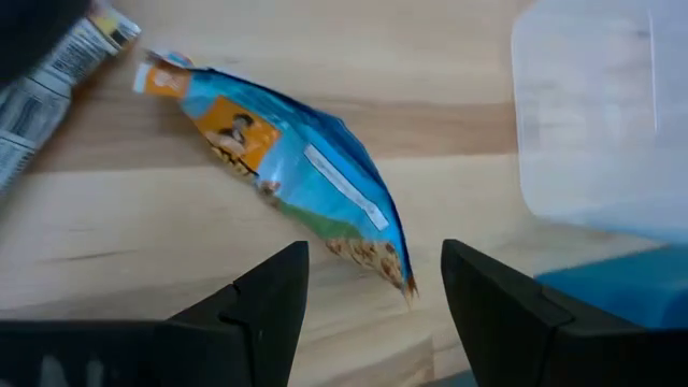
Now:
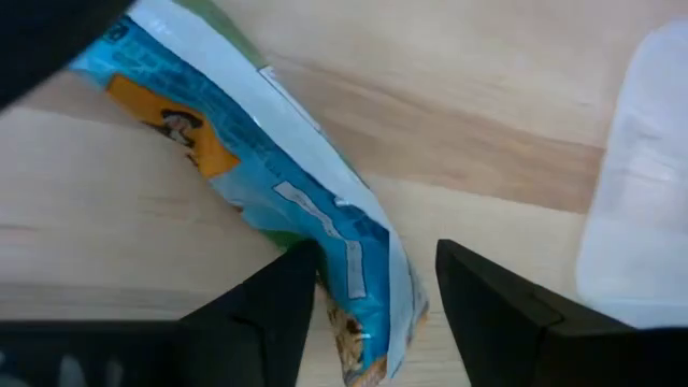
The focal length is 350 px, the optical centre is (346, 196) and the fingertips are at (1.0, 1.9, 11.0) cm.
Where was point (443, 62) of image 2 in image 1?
[375, 70]
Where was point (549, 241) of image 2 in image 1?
[495, 178]
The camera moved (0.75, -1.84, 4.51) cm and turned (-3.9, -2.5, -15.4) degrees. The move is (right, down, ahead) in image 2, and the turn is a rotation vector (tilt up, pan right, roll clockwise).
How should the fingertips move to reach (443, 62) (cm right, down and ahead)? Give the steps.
Match in image 1: (375, 70)
Lens distortion: small, but the point shifts too little to triangulate reliably
Estimated depth ≈ 11.8 cm
Right of the camera = (x − centre x) × depth / focal length = (443 − 346) × 11.8 / 350 = 3.3 cm
Down from the camera = (y − centre y) × depth / focal length = (62 − 196) × 11.8 / 350 = -4.5 cm
Offset = (right, down, depth) − fingertips = (3.3, -4.5, 11.8) − (1.0, 1.9, 11.0) = (2.3, -6.4, 0.8) cm
Between the fingers? no
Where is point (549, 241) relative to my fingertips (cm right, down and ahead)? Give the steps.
Match in image 1: (495, 178)
Lens distortion: small
Corrected for the turn = (495, 178) rotated by (3.9, 2.5, 15.4) degrees = (516, 197)
Parallax in y = 197 − 241 = -44 px
Pixels from centre = 197 − 196 = 1 px
Depth = (focal length × move down − pixels from centre × move ahead) / parallax = (350 × (-1.84) − 1 × 4.51) / (-44) = (-644 − 4.51) / (-44) = -648.51 / (-44) = 14.7 cm
Right of the camera = (x − centre x) × depth / focal length = (549 − 346) × 14.7 / 350 = 8.5 cm
Down from the camera = (y − centre y) × depth / focal length = (241 − 196) × 14.7 / 350 = 1.9 cm
Offset = (right, down, depth) − fingertips = (8.5, 1.9, 14.7) − (1.0, 1.9, 11.0) = (7.5, 0.0, 3.7) cm
Between the fingers? no
